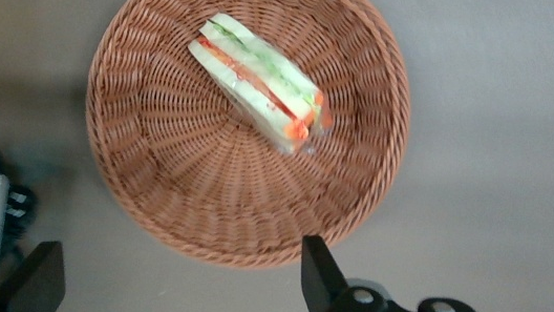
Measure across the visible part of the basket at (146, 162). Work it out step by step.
Actual size ≈ 29.5 cm
Edge pixels: (100, 168), (397, 43)
Apparent size = √((397 - 100)² + (168 - 43)²) = 322 px
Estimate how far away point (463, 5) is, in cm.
40.3
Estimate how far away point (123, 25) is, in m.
0.366
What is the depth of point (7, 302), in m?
0.108
